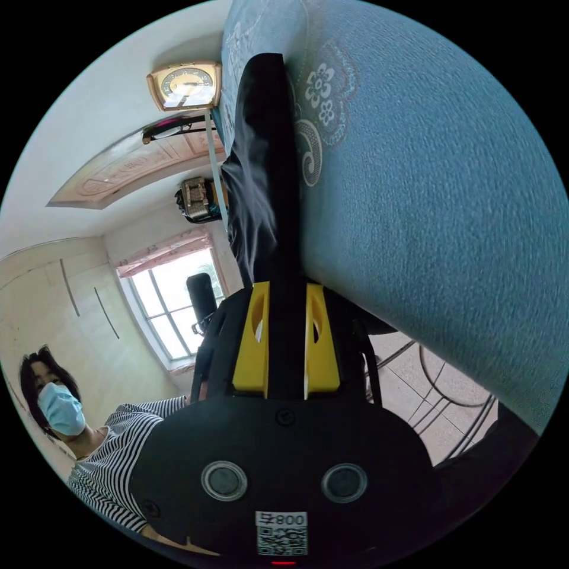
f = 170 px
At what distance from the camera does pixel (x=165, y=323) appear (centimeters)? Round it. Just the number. 388
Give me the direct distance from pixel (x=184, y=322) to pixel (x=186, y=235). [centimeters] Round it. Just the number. 234
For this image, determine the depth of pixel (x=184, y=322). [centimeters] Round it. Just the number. 399
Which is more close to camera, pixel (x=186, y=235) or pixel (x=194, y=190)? pixel (x=194, y=190)
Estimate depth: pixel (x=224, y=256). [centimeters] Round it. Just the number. 356
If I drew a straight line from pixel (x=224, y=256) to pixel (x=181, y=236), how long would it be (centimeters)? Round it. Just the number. 106
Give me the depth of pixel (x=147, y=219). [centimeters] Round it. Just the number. 263
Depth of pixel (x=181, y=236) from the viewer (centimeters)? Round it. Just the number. 301
